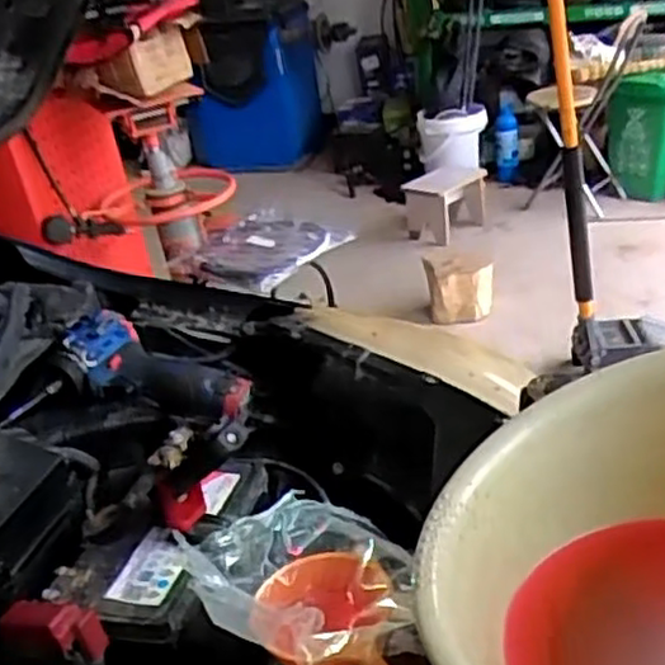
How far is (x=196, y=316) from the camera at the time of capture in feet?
3.509

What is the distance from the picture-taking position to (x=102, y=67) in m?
2.228

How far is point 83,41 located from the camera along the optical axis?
2.146 metres

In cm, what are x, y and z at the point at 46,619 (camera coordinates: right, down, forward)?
(-22.2, 22.4, 66.7)

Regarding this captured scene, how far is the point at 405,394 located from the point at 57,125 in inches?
72.68

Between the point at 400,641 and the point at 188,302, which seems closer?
the point at 400,641

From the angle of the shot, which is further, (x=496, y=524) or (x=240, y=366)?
(x=240, y=366)

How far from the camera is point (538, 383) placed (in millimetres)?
793

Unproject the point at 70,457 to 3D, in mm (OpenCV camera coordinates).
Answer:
(-267, 131, 903)

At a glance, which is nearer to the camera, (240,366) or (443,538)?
(443,538)

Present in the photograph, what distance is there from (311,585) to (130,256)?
1.870 metres

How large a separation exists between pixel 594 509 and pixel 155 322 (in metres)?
0.610

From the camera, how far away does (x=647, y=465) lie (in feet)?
2.120

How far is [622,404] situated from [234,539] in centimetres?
31.7

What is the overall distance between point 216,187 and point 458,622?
6.896ft

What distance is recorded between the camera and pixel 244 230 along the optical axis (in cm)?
232.7

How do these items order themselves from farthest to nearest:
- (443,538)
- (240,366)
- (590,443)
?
(240,366)
(590,443)
(443,538)

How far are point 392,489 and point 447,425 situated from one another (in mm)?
107

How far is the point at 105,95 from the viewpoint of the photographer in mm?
2272

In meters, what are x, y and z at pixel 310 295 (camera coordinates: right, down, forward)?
(-0.063, -0.105, 2.711)

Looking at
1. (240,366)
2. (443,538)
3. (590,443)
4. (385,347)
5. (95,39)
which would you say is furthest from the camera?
(95,39)

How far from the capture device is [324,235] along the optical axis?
2.269 m

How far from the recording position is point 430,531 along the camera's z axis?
58.5cm
